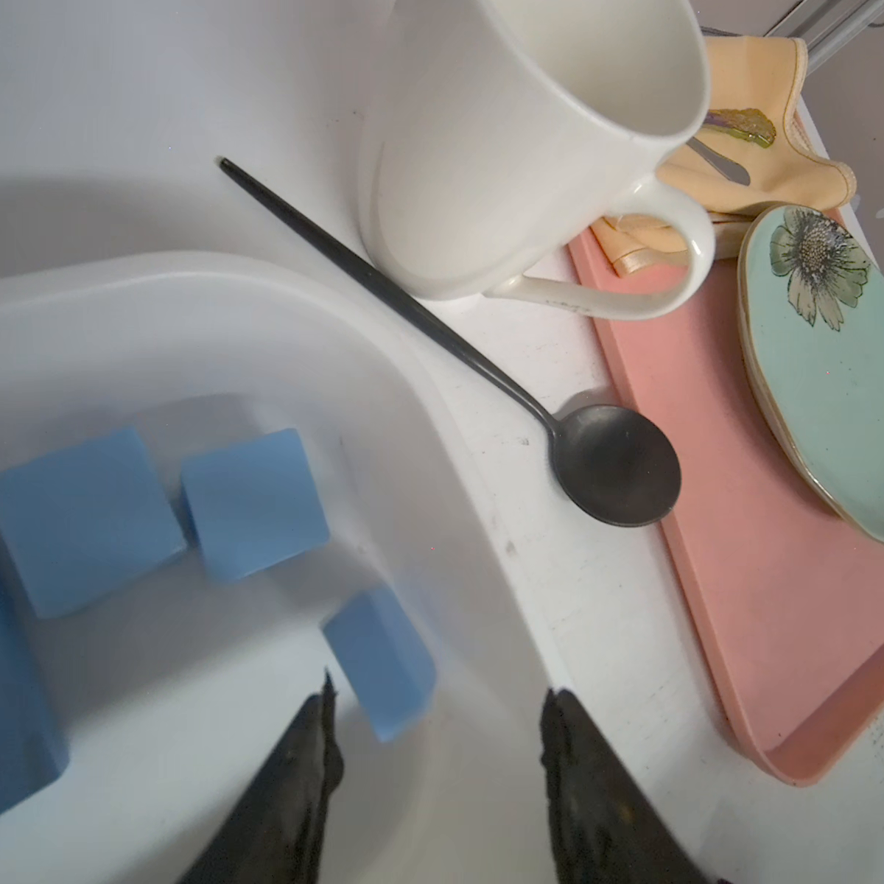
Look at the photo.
Would moving the gripper 20 millimetres in its pointing direction leave it still before the white tray at x=422, y=398? (yes/no)
yes

How far is the white tray at x=422, y=398 displaced sideways from the gripper fingers in mm? No need to be exact. Positive means right.
-4

Teleop check: in the wrist view, should I jog up or down to line up with the white tray at x=422, y=398, and how far in mm? No need to be exact. Count down as positive.
-42

